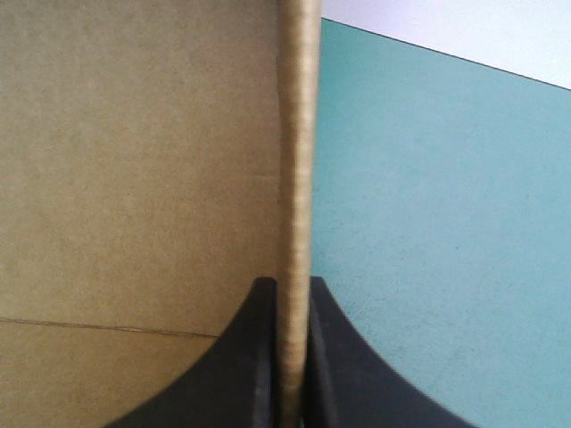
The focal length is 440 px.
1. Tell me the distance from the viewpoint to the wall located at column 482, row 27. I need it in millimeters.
496 millimeters.
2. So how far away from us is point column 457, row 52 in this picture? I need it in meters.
0.488 meters.
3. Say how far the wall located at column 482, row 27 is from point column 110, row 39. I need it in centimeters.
45.8 centimeters.
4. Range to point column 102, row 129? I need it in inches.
6.6 inches.
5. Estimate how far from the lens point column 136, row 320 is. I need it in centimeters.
18.1 centimeters.
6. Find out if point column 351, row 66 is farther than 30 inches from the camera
No.
